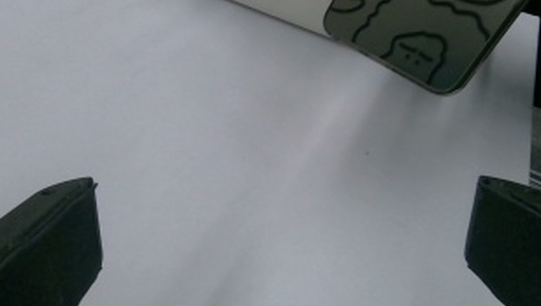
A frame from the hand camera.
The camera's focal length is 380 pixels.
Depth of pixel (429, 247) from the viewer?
The depth is 0.224 m.
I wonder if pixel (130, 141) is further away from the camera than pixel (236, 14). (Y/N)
N
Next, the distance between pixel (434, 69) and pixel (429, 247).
Roughly 0.108 m.
